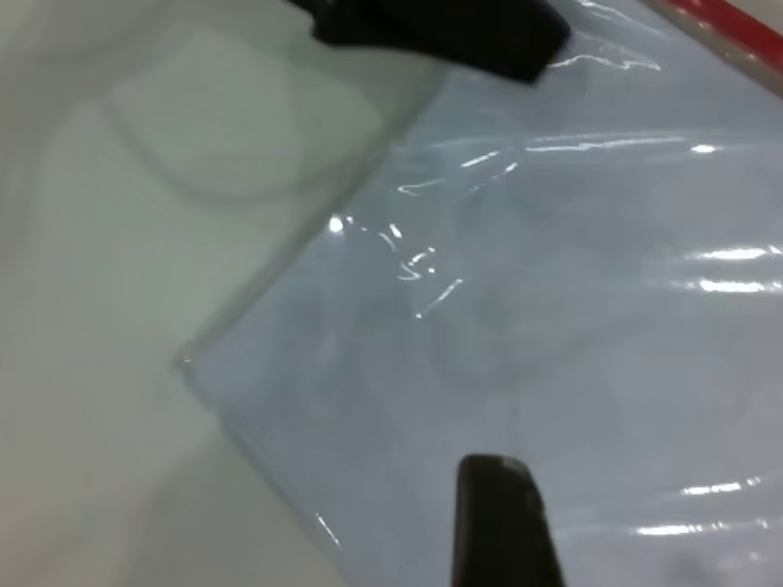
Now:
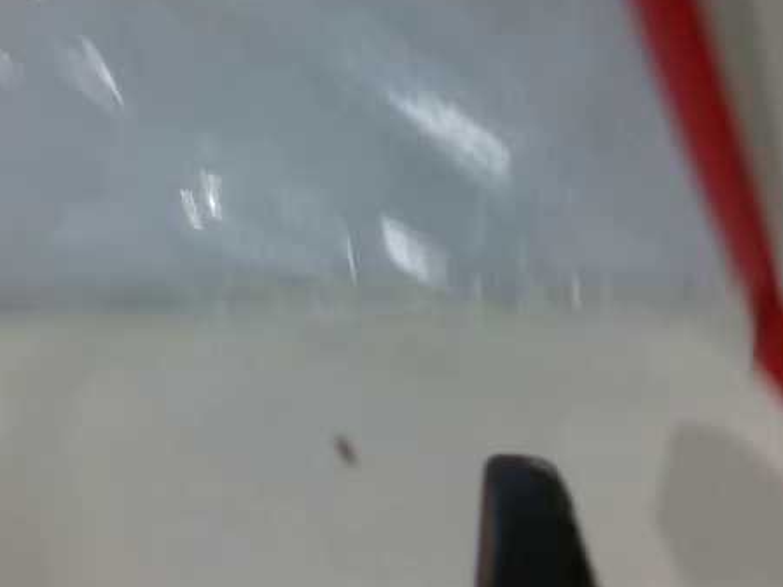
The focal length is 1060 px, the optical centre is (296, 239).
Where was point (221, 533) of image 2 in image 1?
out of view
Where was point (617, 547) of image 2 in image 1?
out of view
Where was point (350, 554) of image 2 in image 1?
out of view
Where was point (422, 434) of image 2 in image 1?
out of view
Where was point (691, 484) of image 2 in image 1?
out of view
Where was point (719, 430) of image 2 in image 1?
out of view
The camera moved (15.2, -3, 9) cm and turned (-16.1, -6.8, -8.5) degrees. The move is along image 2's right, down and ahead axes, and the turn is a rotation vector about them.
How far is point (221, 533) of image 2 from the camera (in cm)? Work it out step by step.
Match in image 1: out of view, so can't triangulate
Depth ~ 24.0 cm
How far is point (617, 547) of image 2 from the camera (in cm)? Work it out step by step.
Match in image 1: out of view, so can't triangulate
Depth ~ 20.0 cm
